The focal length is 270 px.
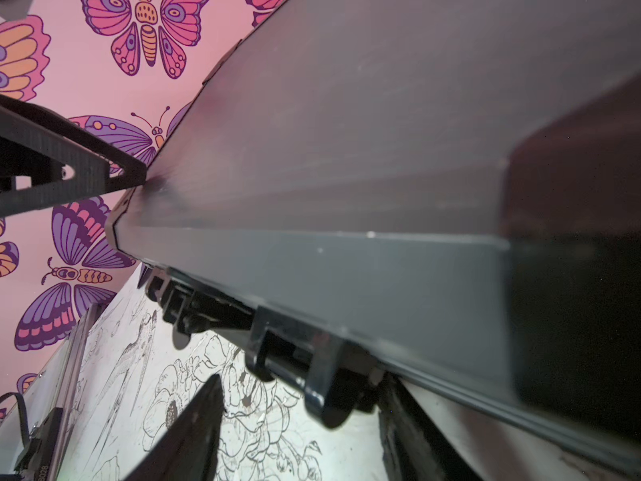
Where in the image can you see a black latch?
[321,391]

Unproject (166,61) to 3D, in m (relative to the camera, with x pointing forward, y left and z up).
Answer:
(0.446, 0.269, 0.291)

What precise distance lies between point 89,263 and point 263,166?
588mm

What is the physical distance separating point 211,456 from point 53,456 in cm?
39.6

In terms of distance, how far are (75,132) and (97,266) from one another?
0.435 meters

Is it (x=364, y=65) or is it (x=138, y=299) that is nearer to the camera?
(x=364, y=65)

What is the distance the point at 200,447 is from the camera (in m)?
0.068

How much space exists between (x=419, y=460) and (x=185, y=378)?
21.6cm

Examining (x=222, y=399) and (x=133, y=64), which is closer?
(x=222, y=399)

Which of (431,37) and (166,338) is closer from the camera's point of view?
(431,37)

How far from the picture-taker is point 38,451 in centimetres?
30.2

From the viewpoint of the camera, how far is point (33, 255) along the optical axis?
43.6cm

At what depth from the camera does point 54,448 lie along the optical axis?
30.1 centimetres

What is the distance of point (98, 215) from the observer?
467mm

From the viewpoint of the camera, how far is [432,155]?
0.161 feet

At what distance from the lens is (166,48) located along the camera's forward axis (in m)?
0.441

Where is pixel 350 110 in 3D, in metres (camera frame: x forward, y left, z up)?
(0.071, -0.008, 0.032)

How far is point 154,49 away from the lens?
1.416 feet
